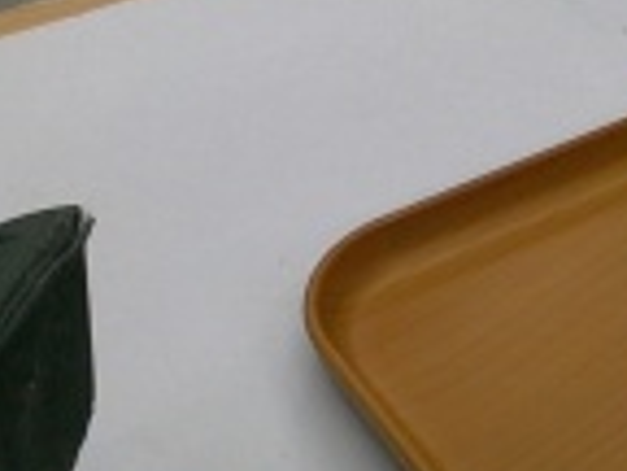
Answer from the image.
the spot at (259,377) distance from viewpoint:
0.215 metres
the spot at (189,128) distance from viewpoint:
0.315 metres
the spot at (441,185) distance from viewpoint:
0.268 metres
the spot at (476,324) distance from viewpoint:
0.216 metres
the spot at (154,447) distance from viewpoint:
0.201 metres
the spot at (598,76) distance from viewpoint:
0.309 metres
